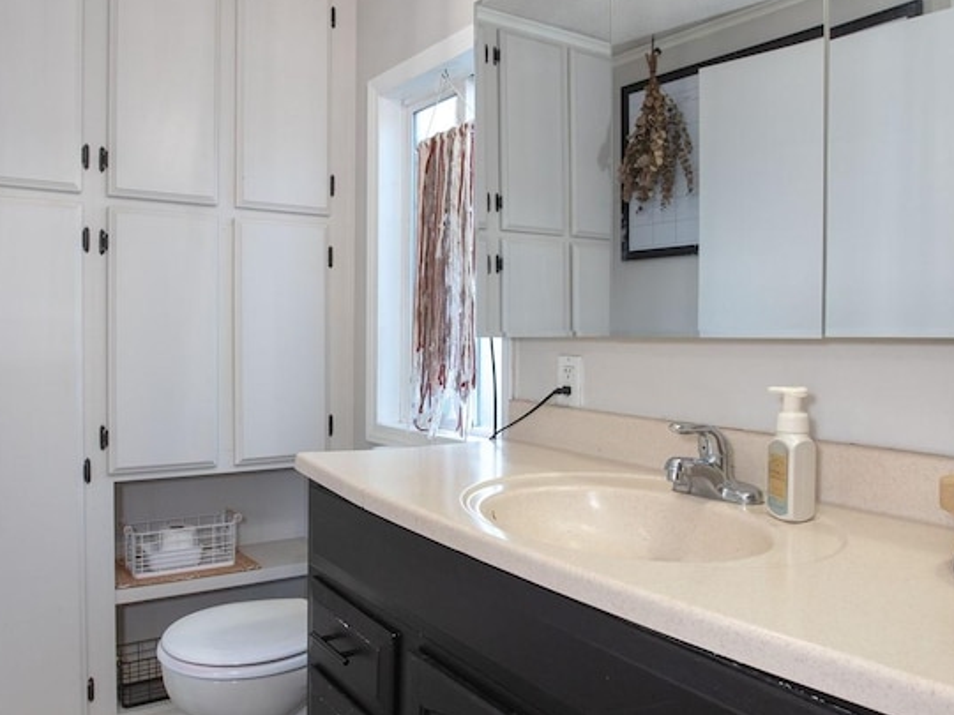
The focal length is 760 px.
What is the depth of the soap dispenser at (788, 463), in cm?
112.1
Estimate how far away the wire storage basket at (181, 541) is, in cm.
244.1
